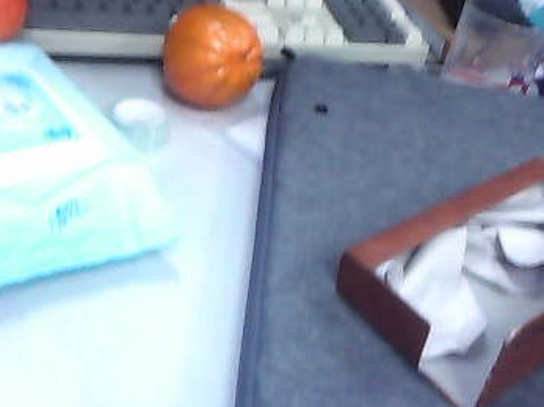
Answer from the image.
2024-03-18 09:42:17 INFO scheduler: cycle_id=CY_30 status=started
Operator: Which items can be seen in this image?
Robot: The image shows a round orange fruit, a keyboard, a pale teal packet, a dark grey fabric-like surface, an open reddish-brown box with white material inside, and part of a clear plastic bag.
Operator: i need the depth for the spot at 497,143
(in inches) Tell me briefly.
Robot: Close to 20.2 in.
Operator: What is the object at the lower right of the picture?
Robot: It is an open reddish-brown box containing crumpled white material.
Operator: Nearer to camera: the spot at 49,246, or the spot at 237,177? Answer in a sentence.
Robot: The spot at 49,246 is nearer.
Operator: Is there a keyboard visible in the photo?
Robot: Yes, there is.
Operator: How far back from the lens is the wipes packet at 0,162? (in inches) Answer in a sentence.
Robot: The depth is 14.7 in.
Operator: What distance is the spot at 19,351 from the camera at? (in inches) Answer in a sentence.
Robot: That's 13.2 in.
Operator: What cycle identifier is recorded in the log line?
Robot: The recorded cycle identifier is CY_30.
